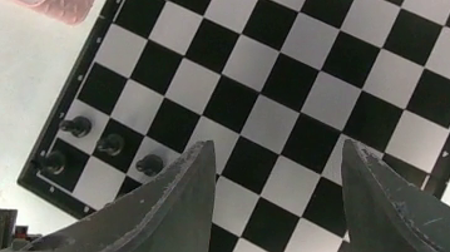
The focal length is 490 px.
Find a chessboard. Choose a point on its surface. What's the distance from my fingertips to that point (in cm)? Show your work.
Where the fingertips would meet: at (277, 151), depth: about 14.9 cm
Chessboard: at (271, 29), depth: about 34.9 cm
Ahead = object depth - fingertip depth = 34.9 - 14.9 = 20.0 cm
Right of the fingertips: about -0.6 cm
Down from the fingertips: about -6.4 cm
Total distance = sqrt(ahead^2 + right^2 + down^2) = sqrt(20.0^2 + (-0.6)^2 + (-6.4)^2) = 21.0 cm
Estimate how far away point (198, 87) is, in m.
0.353
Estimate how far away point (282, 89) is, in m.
0.344
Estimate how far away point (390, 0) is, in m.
0.339
